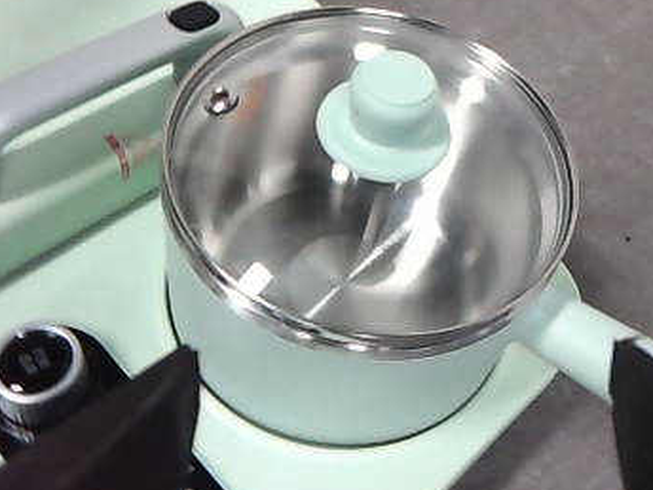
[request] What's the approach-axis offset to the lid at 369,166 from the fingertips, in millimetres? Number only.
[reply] 171
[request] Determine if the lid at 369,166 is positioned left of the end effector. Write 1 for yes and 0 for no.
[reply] 1
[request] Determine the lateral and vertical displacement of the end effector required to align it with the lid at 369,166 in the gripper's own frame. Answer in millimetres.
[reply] 13 left / 35 down
